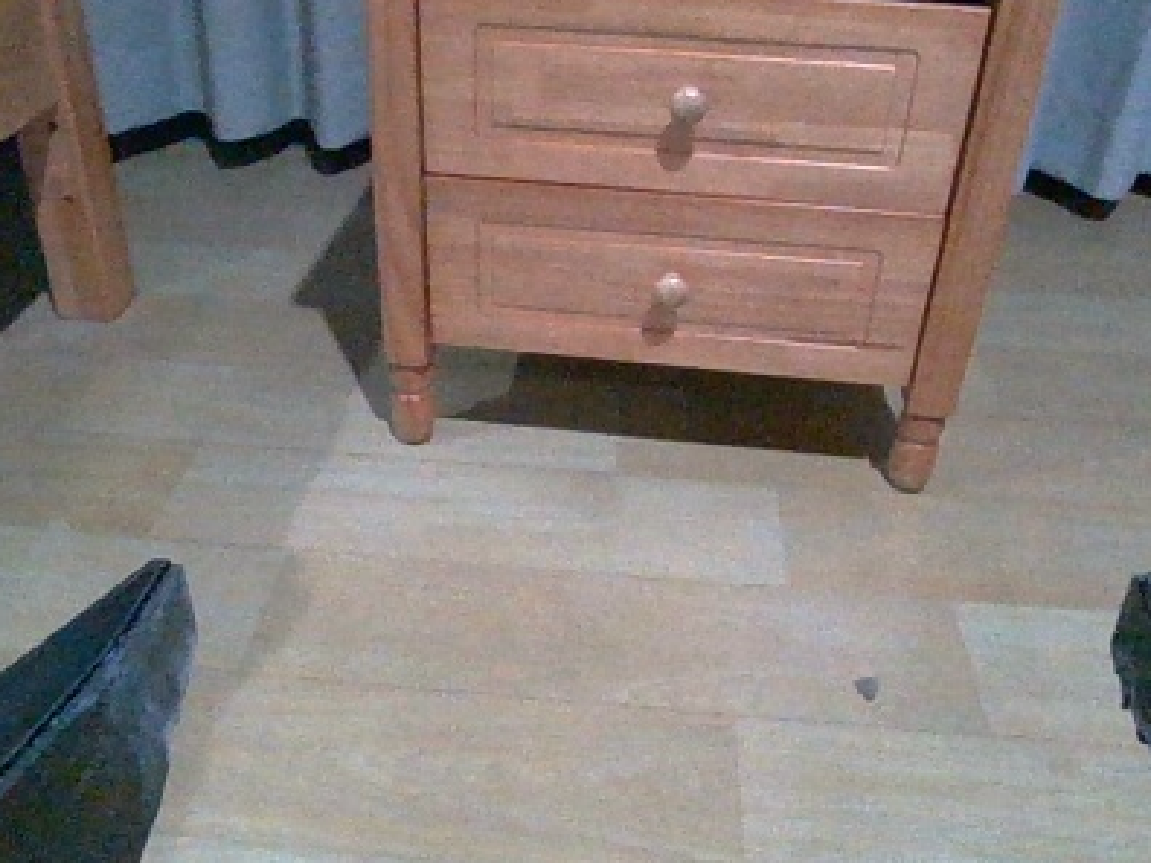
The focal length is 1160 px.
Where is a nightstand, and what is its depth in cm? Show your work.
Location: (710, 39)
Edges: (372, 81), (1020, 145)
Span in pixels = √((1020 − 372)² + (145 − 81)²) = 651 px
Actual span ≈ 43.0 cm
Depth = focal length × actual span ÷ span in pixels = 1160 × 43.0 ÷ 651 = 76.6 cm
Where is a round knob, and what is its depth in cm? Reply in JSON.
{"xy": [693, 103], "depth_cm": 76.6}
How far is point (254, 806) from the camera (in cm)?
67.7
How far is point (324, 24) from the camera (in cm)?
128.5
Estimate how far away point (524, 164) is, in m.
0.813
